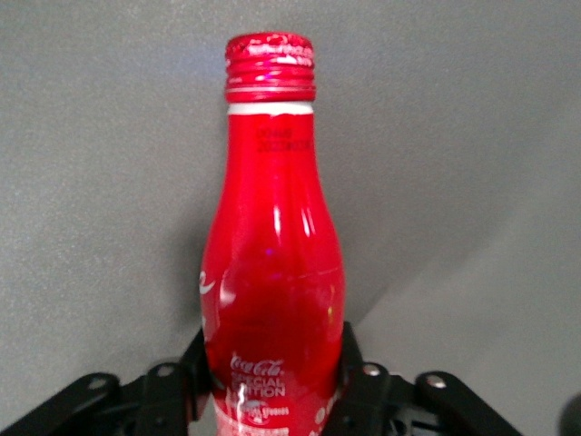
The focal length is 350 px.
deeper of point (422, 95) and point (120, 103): point (422, 95)
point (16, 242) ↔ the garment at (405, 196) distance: garment not found
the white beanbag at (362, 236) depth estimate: white beanbag not visible
